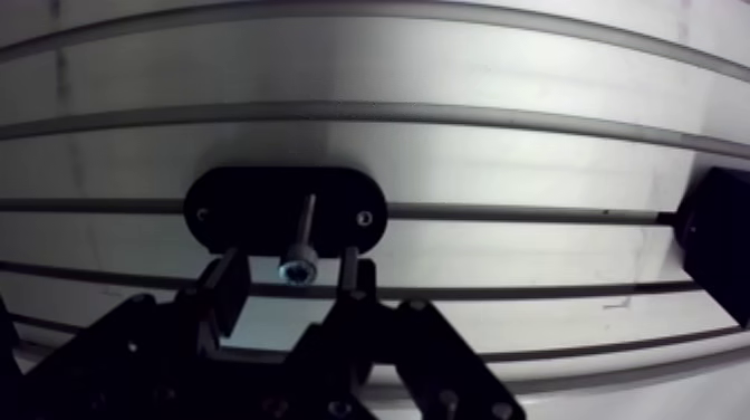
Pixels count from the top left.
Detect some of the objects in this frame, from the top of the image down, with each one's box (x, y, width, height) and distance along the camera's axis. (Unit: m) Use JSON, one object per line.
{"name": "black oval plate", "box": [183, 168, 204, 90], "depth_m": 0.205}
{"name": "metal socket head bolt", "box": [356, 210, 18, 17], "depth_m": 0.208}
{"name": "metal socket head bolt", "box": [279, 244, 39, 42], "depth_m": 0.167}

